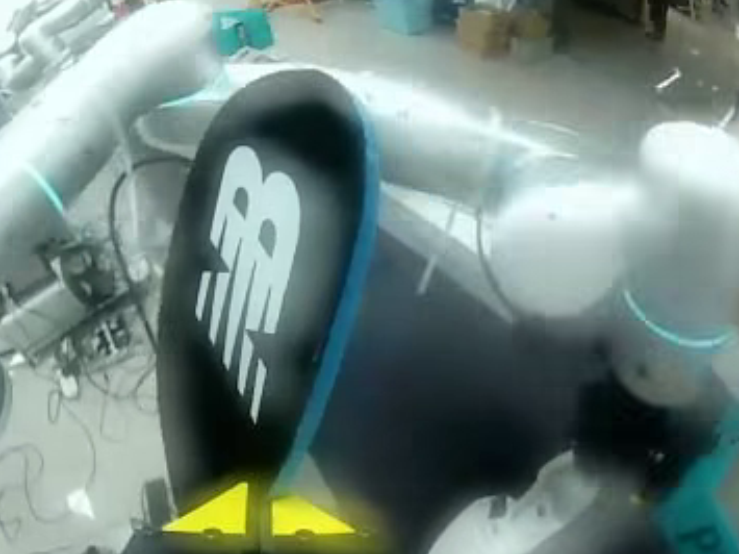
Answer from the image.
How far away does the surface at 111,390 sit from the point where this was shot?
61.4 in

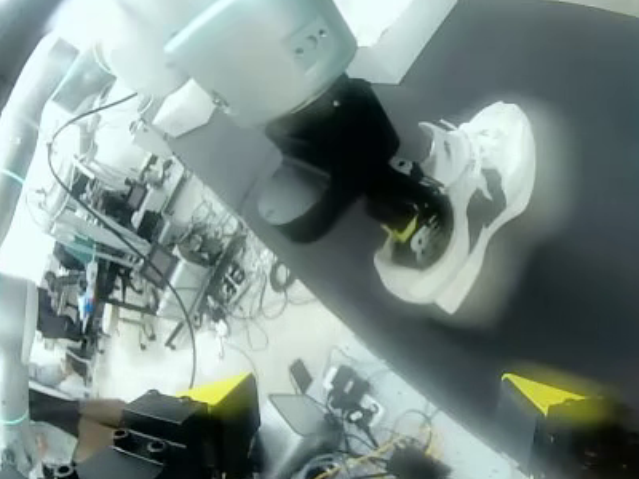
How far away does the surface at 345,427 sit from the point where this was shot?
42.7 in

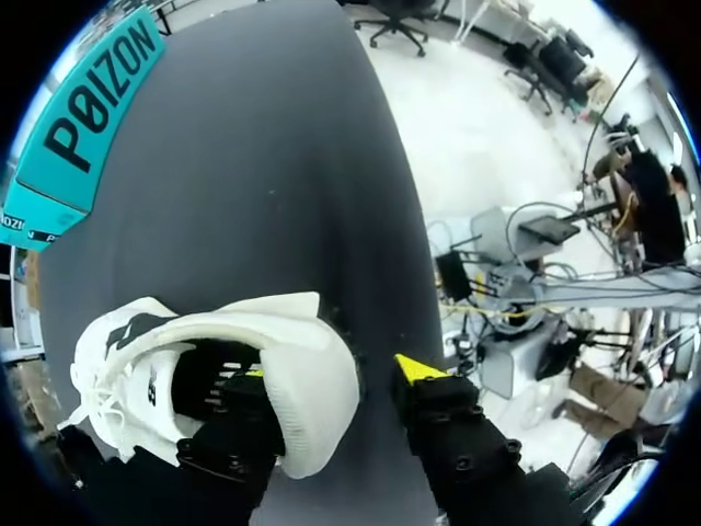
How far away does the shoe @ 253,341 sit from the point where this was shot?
3.0 in

